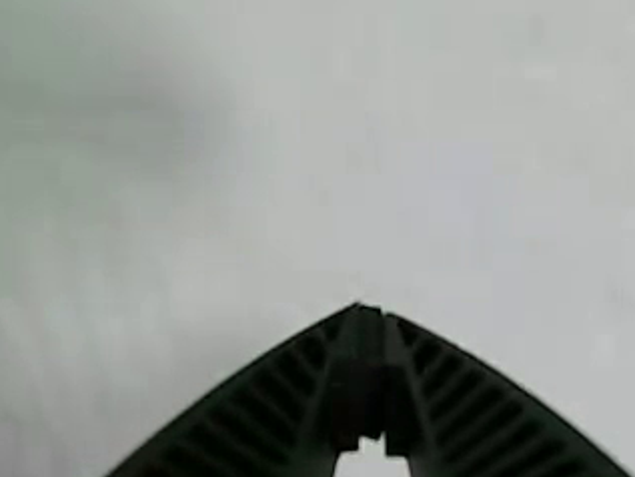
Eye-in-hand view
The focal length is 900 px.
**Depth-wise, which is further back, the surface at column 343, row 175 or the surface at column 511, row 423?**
The surface at column 343, row 175

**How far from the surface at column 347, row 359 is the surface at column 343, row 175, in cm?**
5.5 cm

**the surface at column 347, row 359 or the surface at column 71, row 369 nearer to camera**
The surface at column 347, row 359

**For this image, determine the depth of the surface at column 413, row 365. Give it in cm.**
11.6 cm

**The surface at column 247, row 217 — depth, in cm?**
17.1 cm

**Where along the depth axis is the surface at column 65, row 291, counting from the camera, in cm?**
18.1 cm

